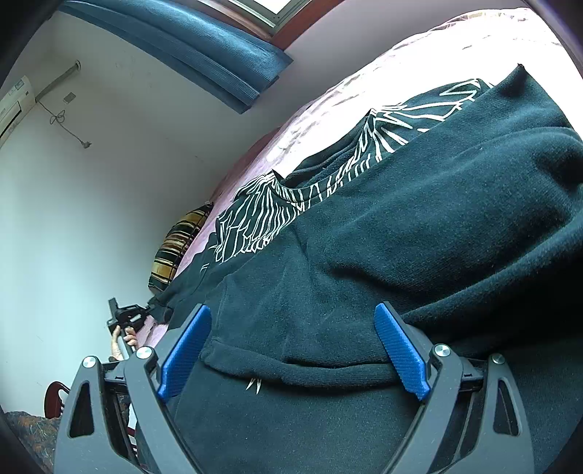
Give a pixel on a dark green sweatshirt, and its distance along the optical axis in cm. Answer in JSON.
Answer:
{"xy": [437, 219], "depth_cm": 9.4}

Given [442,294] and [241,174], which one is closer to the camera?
[442,294]

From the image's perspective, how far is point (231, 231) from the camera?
1.104ft

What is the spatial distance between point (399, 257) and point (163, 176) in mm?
1097

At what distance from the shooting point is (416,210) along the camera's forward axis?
0.354ft

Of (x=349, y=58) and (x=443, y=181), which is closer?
(x=443, y=181)

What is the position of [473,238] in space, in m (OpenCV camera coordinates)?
(0.078, -0.003, 0.075)

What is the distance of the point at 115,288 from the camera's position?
71.7 centimetres

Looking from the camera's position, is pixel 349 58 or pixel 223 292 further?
pixel 349 58

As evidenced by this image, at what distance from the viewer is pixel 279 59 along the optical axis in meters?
0.524

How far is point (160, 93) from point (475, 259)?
115.2 cm

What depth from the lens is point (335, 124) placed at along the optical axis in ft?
1.066

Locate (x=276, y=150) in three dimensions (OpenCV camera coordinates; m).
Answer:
(-0.045, -0.228, 0.514)

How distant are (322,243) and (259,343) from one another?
0.088 metres

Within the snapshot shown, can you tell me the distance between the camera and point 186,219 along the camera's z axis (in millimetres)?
777

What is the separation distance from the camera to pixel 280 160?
456 mm

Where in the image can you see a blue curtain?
[182,47]

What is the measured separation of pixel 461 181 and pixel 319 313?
4.39 inches

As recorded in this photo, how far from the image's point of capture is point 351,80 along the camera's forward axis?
39.0 cm
